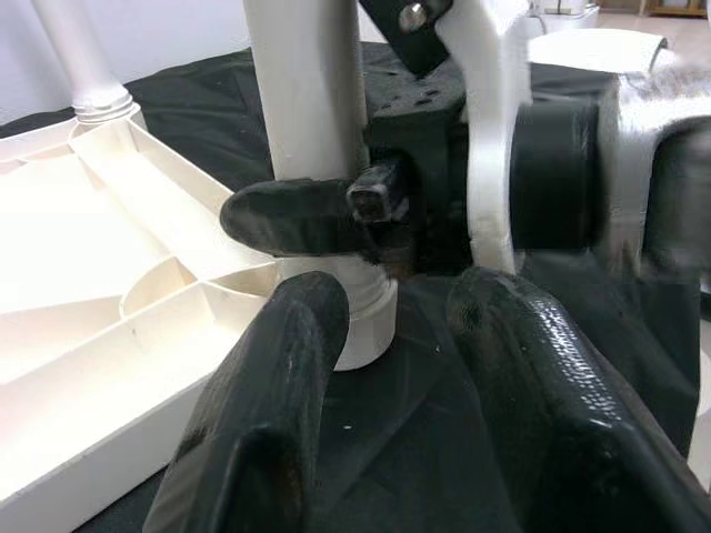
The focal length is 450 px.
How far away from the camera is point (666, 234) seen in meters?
0.105

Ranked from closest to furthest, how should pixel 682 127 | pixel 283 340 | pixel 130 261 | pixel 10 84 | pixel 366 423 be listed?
pixel 283 340
pixel 682 127
pixel 366 423
pixel 130 261
pixel 10 84

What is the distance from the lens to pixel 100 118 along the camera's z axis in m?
0.334

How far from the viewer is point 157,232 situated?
0.808 feet

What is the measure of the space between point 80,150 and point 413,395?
0.286 meters

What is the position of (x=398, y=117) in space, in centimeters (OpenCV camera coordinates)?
(0.9, -4.0, 12.0)

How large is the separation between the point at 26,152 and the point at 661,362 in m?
0.399

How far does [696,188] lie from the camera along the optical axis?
0.097 m

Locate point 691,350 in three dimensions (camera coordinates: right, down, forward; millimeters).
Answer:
(139, 36, 192)

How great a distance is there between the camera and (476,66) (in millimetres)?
101

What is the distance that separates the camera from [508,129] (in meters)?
0.107

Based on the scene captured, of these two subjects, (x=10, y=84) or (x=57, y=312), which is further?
(x=10, y=84)

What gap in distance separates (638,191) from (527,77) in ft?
0.139

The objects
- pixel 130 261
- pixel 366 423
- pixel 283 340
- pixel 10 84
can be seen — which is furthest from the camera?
pixel 10 84

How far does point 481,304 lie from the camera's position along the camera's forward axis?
80 mm

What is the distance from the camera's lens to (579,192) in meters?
0.111

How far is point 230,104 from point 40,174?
0.186 meters

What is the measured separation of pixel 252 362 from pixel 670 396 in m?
0.179

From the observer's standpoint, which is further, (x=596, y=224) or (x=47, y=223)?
(x=47, y=223)

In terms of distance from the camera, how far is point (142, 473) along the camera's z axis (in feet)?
0.485

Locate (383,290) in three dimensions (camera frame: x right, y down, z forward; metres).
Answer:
(0.008, 0.009, 0.174)

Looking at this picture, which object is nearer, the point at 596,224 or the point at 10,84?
the point at 596,224
